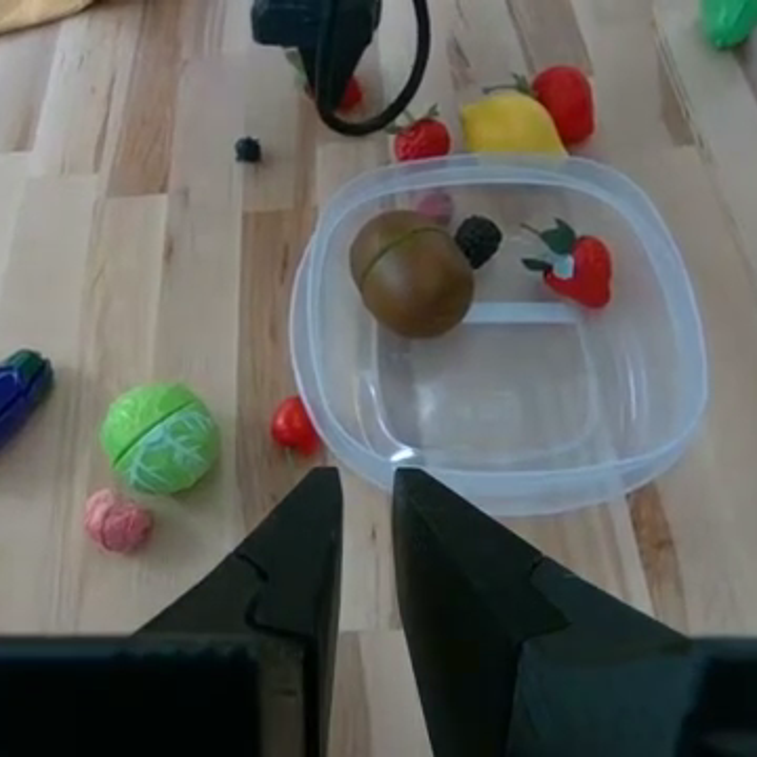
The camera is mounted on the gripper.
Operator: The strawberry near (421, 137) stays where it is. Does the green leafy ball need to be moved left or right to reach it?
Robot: right
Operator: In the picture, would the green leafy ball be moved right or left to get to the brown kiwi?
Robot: right
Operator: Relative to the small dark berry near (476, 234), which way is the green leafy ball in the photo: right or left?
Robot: left
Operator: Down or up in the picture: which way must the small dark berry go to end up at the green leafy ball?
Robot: down
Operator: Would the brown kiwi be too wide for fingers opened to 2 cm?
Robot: yes
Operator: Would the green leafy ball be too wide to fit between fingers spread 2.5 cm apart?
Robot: yes
